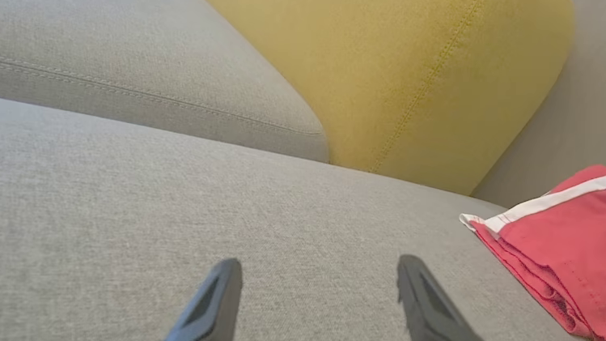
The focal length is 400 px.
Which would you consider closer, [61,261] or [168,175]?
[61,261]

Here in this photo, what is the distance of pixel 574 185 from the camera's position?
362 millimetres

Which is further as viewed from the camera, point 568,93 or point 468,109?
point 568,93

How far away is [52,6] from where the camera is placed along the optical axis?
452mm

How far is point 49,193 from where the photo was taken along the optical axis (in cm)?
16.9

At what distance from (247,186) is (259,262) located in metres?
0.079

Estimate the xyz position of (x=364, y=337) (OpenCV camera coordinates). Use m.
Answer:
(0.027, 0.074, 0.166)

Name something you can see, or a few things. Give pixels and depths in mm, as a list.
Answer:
- yellow cushion [381, 49]: 621 mm
- red garment [591, 266]: 287 mm

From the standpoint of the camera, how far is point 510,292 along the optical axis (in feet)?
0.904

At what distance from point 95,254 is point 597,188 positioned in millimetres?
393

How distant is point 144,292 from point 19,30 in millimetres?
369

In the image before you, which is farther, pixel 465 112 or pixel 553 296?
pixel 465 112

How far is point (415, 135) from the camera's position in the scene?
23.85 inches

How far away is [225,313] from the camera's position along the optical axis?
86mm

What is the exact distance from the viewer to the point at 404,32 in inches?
23.30

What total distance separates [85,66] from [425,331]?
1.420ft

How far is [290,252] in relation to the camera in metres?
0.202

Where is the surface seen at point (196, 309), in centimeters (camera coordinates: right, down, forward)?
(-2.4, 3.1, 8.5)
